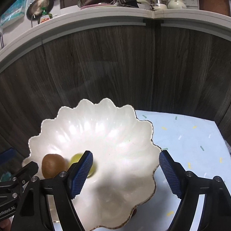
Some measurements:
Depth estimate for point (121, 171), please. Give it in inches.
Answer: 7.8 inches
What is the distance between the camera and point (128, 73) (inches)?
Answer: 17.7 inches
What's the distance to the light blue tablecloth located at (186, 138) from the camera position (inches)?
Answer: 8.9 inches
Which is the more faraway one, point (144, 175) or point (153, 177)?
Answer: point (144, 175)
Need to know the nearer one: point (171, 151) or point (84, 34).
Answer: point (171, 151)
How far off is point (98, 168) from whoever took this picture (inches)?
Answer: 8.3 inches
What is the Euclidean distance between the light blue tablecloth located at (186, 138) and point (98, 168) (inches)?
Answer: 8.7 inches
